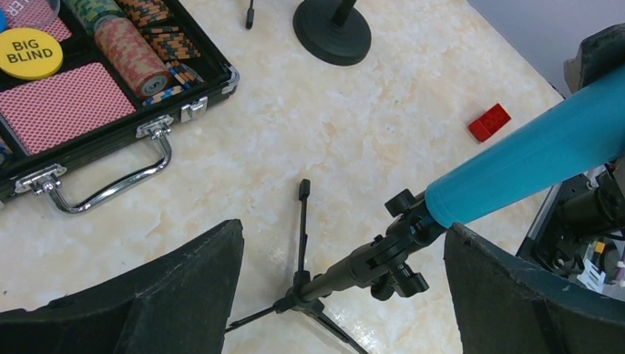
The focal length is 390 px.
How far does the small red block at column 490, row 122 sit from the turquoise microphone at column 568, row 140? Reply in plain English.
41 cm
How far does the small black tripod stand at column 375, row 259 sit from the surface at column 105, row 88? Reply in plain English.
30 cm
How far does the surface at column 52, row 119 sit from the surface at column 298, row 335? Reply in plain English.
28 cm
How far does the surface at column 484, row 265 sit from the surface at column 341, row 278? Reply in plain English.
16 cm
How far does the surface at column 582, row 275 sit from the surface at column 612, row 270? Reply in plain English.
6 cm
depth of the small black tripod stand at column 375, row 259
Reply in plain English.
It's 22 cm away.
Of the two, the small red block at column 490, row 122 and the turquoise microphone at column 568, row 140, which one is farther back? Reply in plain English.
The small red block is further away.
